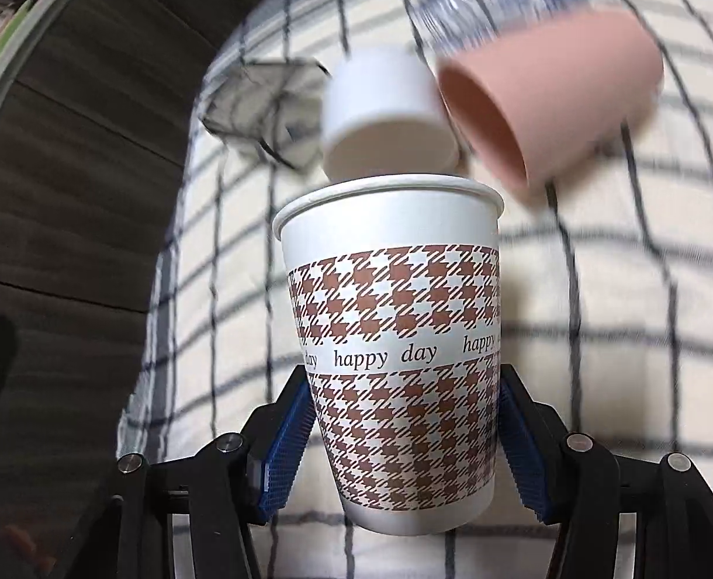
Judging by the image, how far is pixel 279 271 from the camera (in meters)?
0.233

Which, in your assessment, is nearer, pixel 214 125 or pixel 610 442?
pixel 610 442

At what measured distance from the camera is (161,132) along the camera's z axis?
80.8 centimetres

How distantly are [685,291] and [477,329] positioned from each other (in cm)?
13.0

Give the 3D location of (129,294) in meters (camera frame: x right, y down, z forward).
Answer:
(-0.549, 0.015, 0.743)

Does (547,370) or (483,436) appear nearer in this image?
(483,436)

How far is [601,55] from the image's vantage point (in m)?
0.104

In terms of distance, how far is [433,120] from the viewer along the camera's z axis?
146 mm

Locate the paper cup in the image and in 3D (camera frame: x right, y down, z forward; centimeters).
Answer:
(398, 359), at (1.0, 1.7, 8.5)

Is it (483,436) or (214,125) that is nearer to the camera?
(483,436)

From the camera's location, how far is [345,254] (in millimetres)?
87

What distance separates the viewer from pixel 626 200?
141mm

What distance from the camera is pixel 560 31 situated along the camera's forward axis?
0.107 meters

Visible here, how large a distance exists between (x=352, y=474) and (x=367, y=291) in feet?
0.176

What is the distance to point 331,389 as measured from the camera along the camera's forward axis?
0.094 m

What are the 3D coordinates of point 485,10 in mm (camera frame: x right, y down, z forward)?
(64, -151, 142)

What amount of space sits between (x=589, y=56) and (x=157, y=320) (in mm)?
363

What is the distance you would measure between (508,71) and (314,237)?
10.0cm
